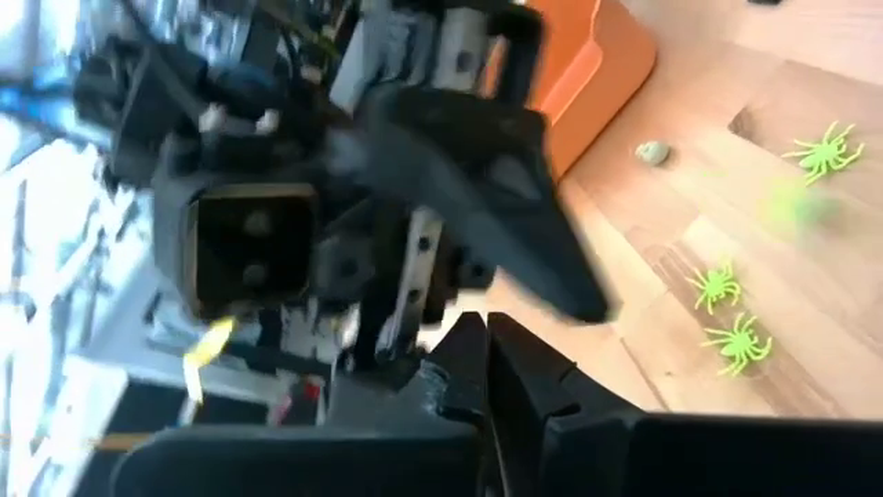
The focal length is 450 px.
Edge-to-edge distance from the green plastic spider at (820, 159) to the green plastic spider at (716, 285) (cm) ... 5
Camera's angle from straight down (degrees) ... 68
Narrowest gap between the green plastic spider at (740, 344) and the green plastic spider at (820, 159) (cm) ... 7
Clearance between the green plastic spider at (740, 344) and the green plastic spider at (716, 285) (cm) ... 1
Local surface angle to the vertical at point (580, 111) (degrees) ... 0
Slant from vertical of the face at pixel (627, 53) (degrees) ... 0
